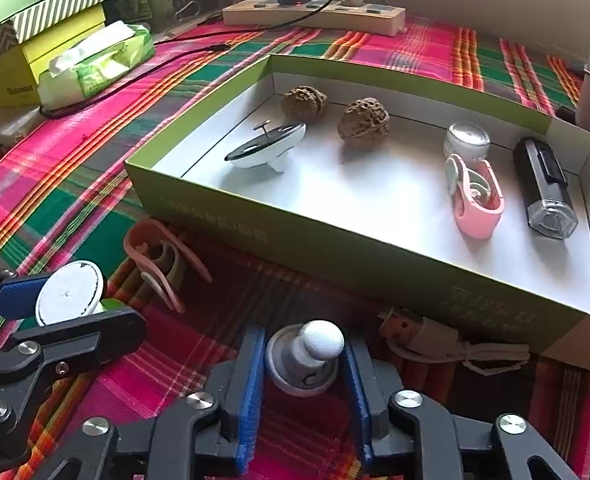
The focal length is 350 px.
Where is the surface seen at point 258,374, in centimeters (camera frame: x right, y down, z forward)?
(-1.0, 3.8, 9.4)

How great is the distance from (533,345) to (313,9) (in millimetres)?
437

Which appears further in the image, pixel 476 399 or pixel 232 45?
pixel 232 45

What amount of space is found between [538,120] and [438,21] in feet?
1.210

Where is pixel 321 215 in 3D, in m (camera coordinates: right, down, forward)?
(0.013, -0.012, 0.168)

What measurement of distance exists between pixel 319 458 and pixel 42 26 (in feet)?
1.561

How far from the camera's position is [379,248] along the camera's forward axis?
4.36 inches

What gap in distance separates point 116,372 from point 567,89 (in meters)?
0.476

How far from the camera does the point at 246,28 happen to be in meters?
0.417

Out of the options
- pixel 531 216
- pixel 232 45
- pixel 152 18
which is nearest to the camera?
pixel 531 216

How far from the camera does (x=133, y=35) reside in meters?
0.341

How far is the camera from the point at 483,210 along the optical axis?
0.140m

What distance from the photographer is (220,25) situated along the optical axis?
1.473ft

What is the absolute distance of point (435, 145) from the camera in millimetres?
198

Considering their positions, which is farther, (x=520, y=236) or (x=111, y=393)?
(x=520, y=236)

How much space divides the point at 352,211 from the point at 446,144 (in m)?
0.077

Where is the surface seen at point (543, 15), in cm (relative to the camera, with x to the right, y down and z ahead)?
(37.0, -33.9, 33.8)

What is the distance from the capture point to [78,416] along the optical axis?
11.0 centimetres

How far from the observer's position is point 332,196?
0.176 m

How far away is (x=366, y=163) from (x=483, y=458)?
0.528 feet

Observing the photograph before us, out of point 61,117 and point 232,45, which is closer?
point 61,117

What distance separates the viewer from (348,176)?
7.30 inches

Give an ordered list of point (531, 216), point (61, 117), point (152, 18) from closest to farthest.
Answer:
point (531, 216) → point (61, 117) → point (152, 18)
